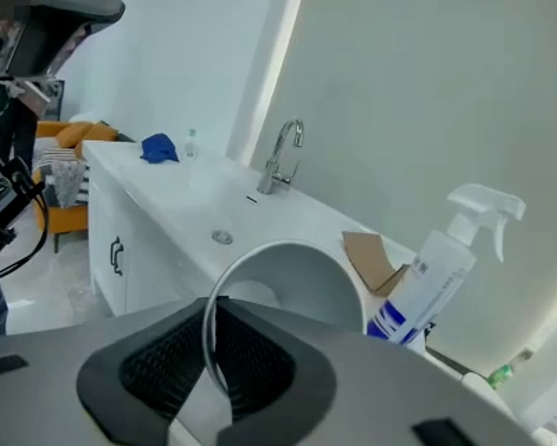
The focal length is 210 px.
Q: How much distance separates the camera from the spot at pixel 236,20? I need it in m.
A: 0.664
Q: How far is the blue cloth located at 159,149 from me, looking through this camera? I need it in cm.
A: 64.4
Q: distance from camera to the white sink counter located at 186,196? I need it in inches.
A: 23.3
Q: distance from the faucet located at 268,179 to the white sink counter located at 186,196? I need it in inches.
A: 10.8
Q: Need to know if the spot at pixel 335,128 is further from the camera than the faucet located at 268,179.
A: Yes
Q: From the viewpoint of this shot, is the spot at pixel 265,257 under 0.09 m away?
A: No
